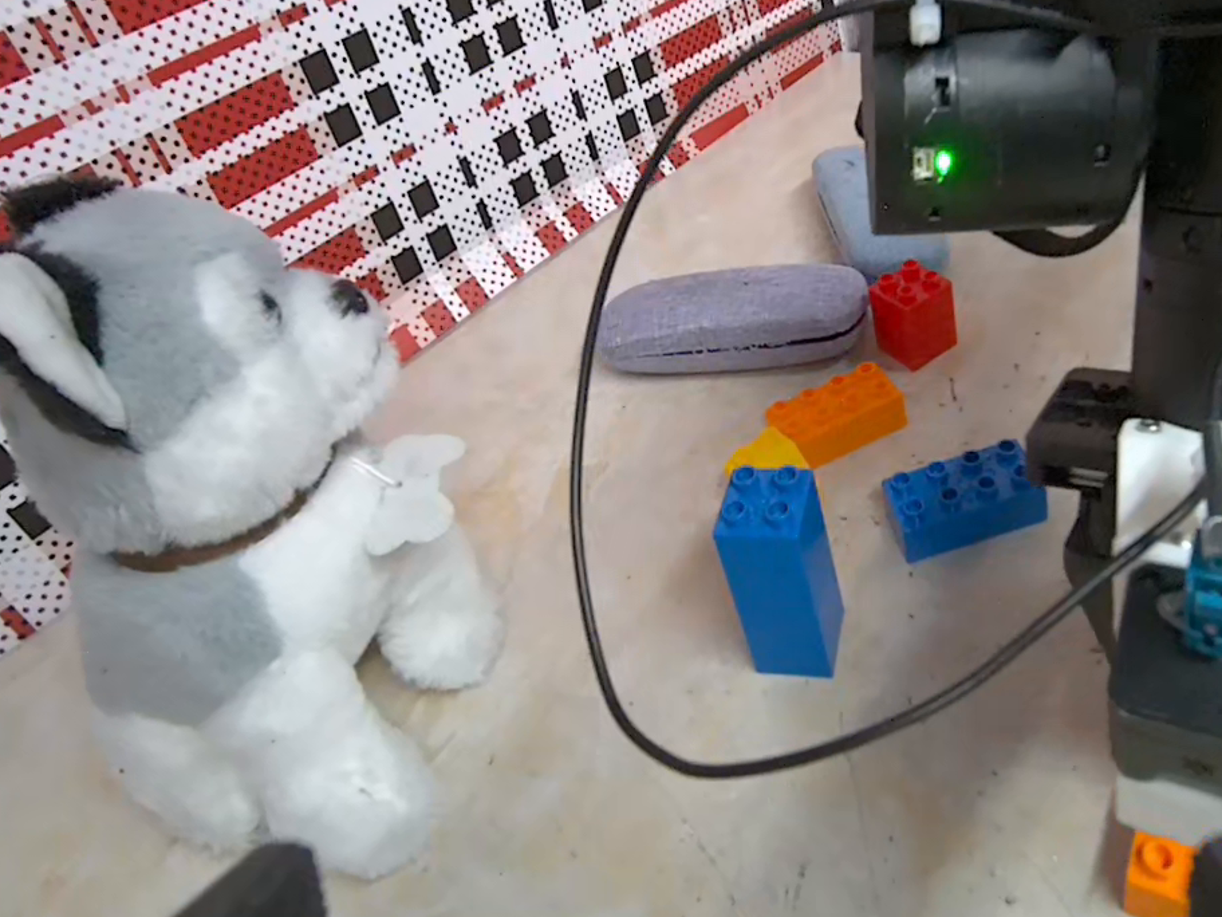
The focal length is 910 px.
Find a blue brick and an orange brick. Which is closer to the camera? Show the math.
Blue brick: pixel (771, 532), depth ~ 31.6 cm
Orange brick: pixel (842, 414), depth ~ 44.0 cm
Depths: 31.6 < 44.0
Closer to the camera: blue brick
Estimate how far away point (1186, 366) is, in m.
0.230
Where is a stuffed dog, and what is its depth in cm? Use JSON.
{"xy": [189, 370], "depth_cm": 26.6}
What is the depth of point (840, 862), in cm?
30.2
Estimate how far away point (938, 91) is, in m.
0.202
